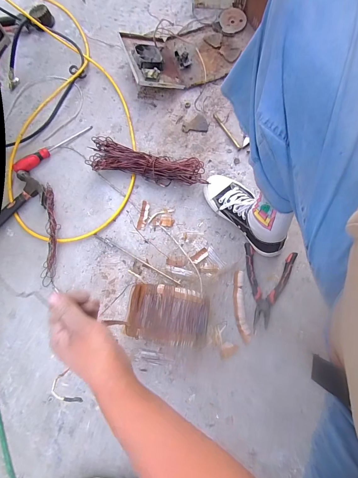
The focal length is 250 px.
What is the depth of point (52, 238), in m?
0.61
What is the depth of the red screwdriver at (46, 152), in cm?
72.7
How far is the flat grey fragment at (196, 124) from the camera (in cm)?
74.5
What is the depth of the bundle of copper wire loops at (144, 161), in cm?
67.9
